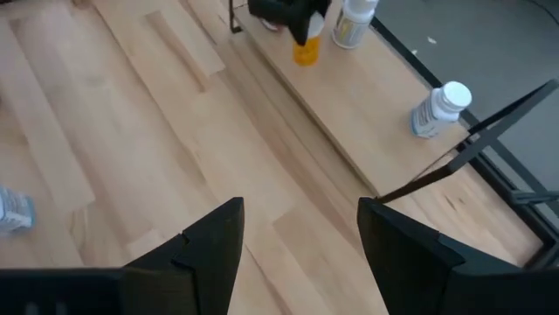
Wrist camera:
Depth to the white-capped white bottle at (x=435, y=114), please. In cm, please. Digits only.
38.5
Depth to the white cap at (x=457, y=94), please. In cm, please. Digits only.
36.9
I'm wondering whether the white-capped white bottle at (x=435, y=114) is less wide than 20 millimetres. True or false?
False.
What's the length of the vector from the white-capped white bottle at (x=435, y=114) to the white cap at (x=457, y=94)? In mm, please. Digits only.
34
